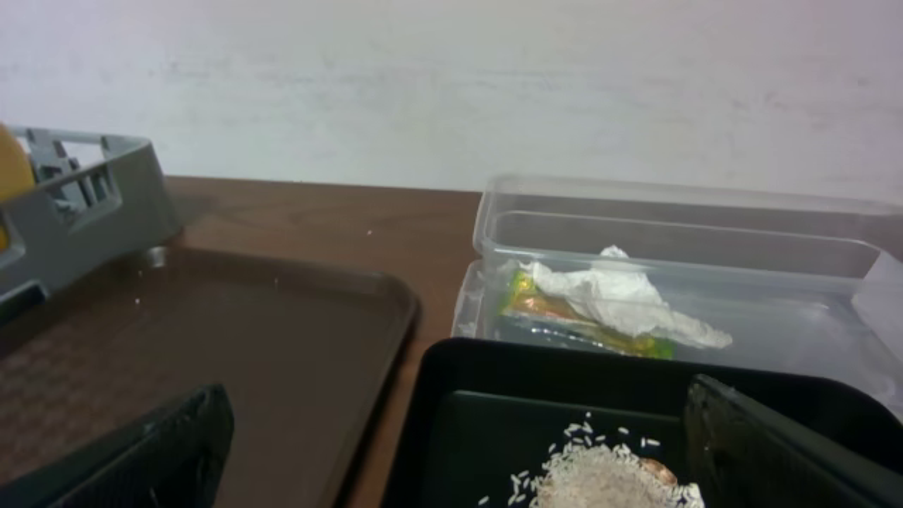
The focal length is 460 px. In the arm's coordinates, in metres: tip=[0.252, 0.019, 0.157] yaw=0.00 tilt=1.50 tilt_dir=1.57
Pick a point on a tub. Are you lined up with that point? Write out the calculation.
Tub: pixel (677, 242)
Spot straight below the gripper: below the image
Offset right in the image: about 0.194 m
Offset up in the image: about 0.279 m
Image right, in the arm's axes = (cos(yaw), sin(yaw)) = (cos(0.00), sin(0.00)) = (1.000, 0.000)
Image up, in the arm's axes = (-sin(yaw), cos(yaw)) = (0.000, 1.000)
Move = offset right * image right + offset up * image up = 0.194 * (1.000, 0.000) + 0.279 * (0.000, 1.000) = (0.194, 0.279) m
New position = tip + move = (0.252, 0.019) + (0.194, 0.279) = (0.446, 0.298) m
Length of the move = sqrt(0.194^2 + 0.279^2) = 0.340 m
Lined up (within 0.02 m)? 0.340 >= 0.02, so no
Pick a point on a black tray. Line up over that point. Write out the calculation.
Black tray: pixel (466, 381)
Spot straight below the gripper: below the image
Offset right in the image: about 0.011 m
Offset up in the image: about 0.165 m
Image right, in the arm's axes = (cos(yaw), sin(yaw)) = (cos(0.00), sin(0.00)) = (1.000, 0.000)
Image up, in the arm's axes = (-sin(yaw), cos(yaw)) = (0.000, 1.000)
Move = offset right * image right + offset up * image up = 0.011 * (1.000, 0.000) + 0.165 * (0.000, 1.000) = (0.011, 0.165) m
New position = tip + move = (0.252, 0.019) + (0.011, 0.165) = (0.263, 0.184) m
Length of the move = sqrt(0.011^2 + 0.165^2) = 0.165 m
Lined up already (within 0.02 m)? 0.165 >= 0.02, so no
